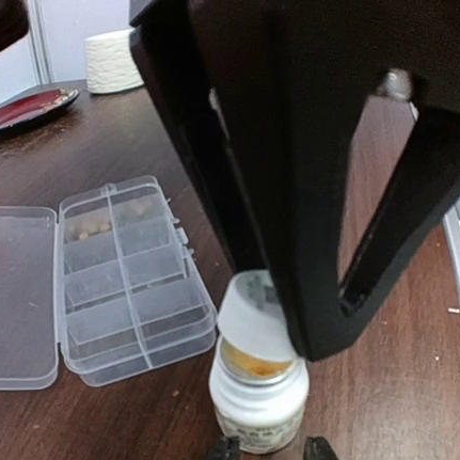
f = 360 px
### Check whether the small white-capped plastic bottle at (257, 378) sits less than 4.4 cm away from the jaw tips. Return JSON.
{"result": true}

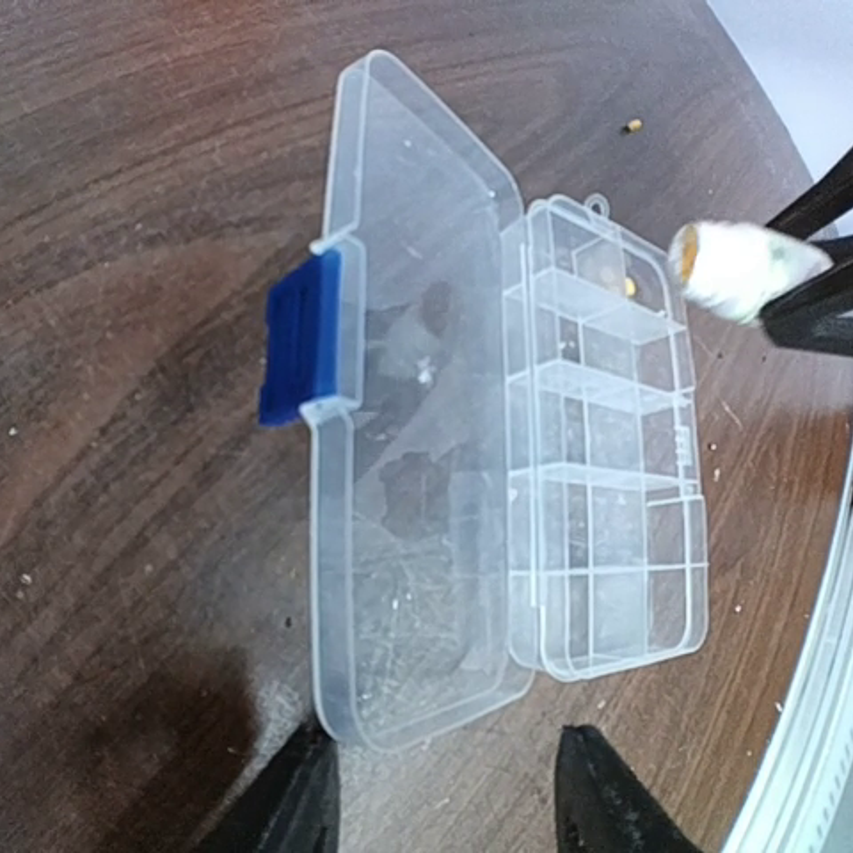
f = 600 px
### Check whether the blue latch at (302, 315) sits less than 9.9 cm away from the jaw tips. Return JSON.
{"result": true}

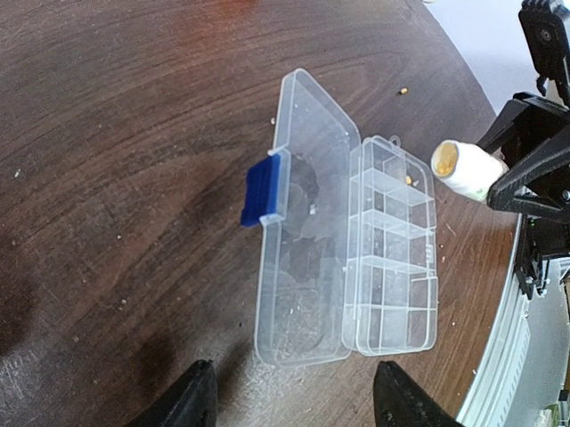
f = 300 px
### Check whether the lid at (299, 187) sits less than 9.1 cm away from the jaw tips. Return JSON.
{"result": true}

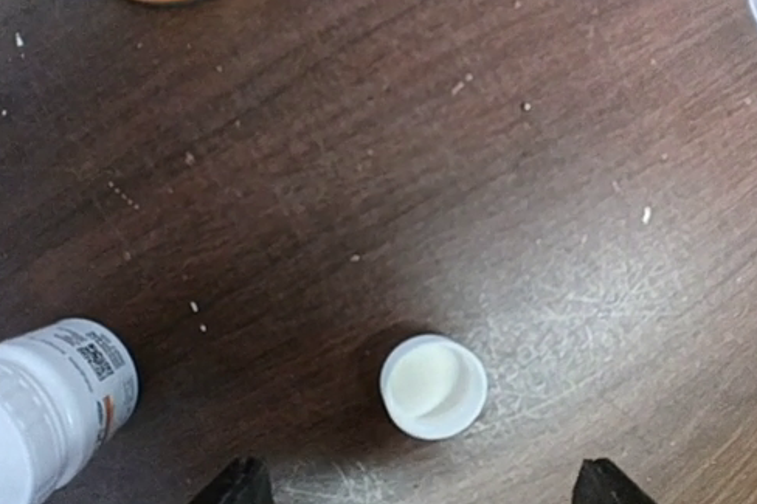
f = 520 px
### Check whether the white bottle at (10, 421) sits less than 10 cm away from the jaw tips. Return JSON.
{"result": true}

